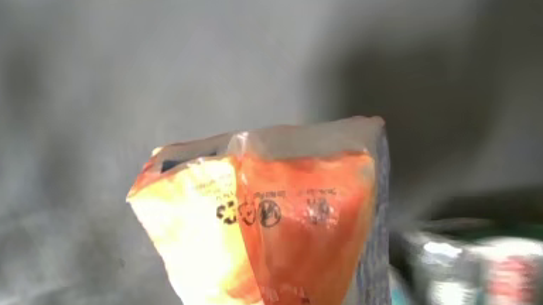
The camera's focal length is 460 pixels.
Along the camera's viewing axis, the spot at pixel (492,0) is 18 cm out.
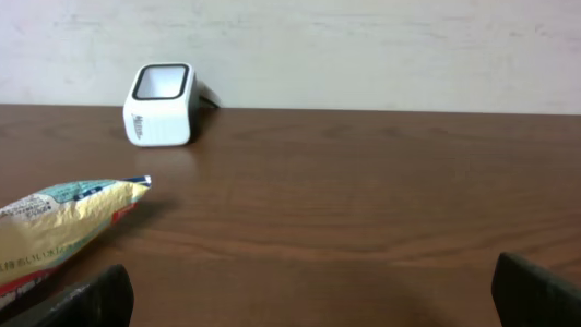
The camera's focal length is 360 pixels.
Along the camera's viewing axis, the spot at pixel (188,196) is 40 cm out.
